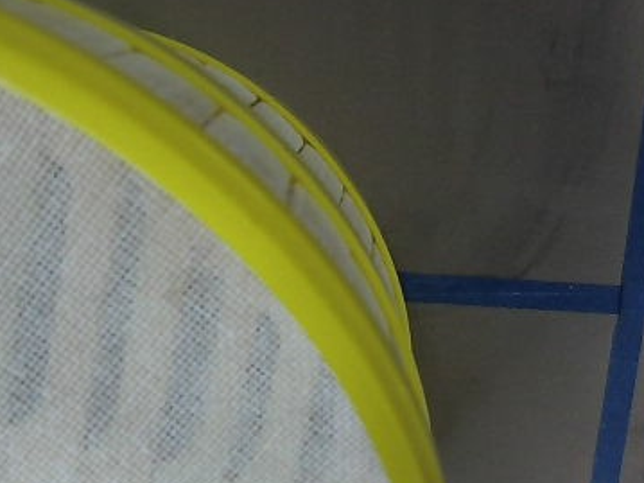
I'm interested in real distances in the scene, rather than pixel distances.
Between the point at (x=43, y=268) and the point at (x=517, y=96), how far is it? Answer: Approximately 16.1 centimeters.
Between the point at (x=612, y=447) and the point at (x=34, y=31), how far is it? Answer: Approximately 23.9 centimeters.
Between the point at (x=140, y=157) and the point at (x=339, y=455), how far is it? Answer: Approximately 8.0 centimeters.
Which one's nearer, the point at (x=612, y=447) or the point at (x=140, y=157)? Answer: The point at (x=140, y=157).
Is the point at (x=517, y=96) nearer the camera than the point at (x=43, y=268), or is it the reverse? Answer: The point at (x=43, y=268).
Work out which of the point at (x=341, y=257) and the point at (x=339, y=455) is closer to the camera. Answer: The point at (x=341, y=257).
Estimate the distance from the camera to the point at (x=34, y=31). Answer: Approximately 11.3 centimeters.
